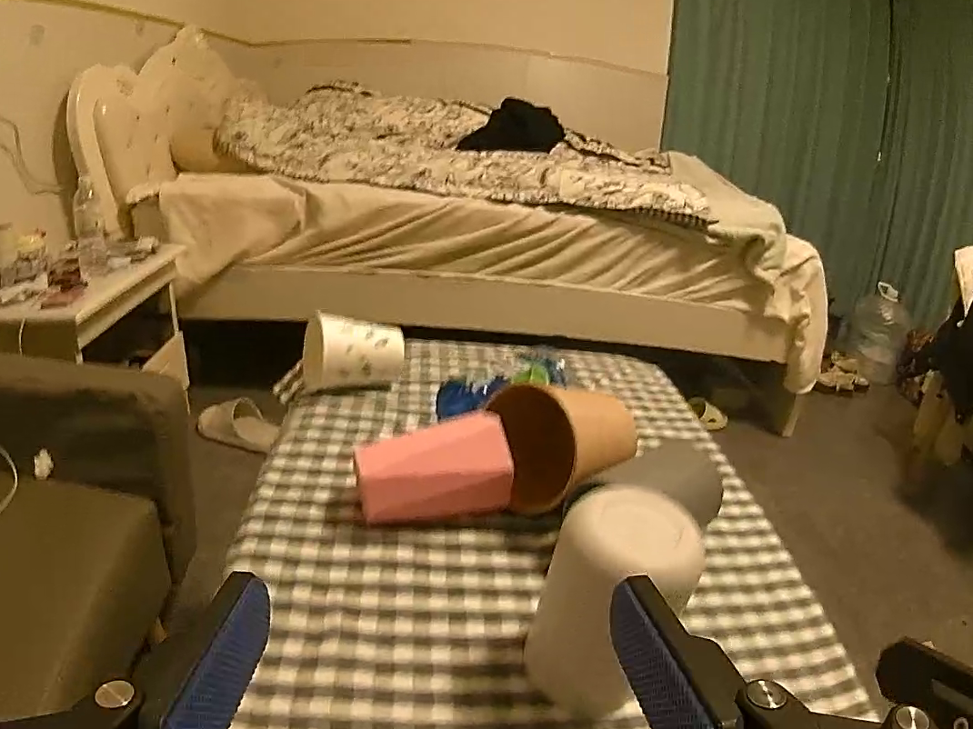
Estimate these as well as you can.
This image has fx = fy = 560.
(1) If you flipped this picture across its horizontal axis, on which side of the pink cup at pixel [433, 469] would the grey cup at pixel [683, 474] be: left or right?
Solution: Right.
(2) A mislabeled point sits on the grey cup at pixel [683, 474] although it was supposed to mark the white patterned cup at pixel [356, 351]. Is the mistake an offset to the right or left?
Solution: Right.
